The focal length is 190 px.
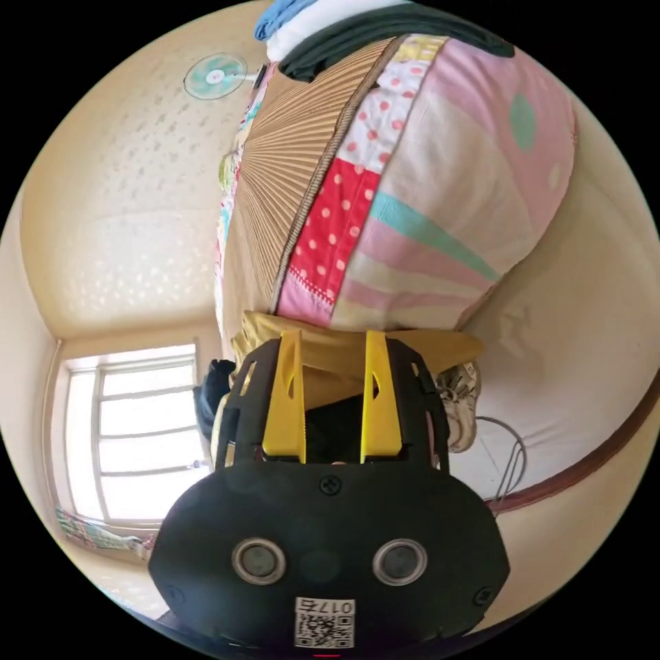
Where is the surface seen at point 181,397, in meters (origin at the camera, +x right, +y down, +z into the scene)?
(-1.651, 0.689, 1.704)

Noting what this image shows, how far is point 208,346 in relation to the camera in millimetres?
1957

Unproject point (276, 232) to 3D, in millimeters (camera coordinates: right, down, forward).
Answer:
(-83, -159, 266)

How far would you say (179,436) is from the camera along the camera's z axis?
143.9 centimetres

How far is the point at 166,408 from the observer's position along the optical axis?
154.7cm

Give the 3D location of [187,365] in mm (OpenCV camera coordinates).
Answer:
(-1759, 365, 1973)

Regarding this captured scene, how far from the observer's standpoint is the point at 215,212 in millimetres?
1251

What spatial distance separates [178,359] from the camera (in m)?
1.93

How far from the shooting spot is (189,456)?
1.36 meters

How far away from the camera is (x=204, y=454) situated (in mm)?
1429

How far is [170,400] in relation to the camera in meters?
1.63

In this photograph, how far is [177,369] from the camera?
1898 mm
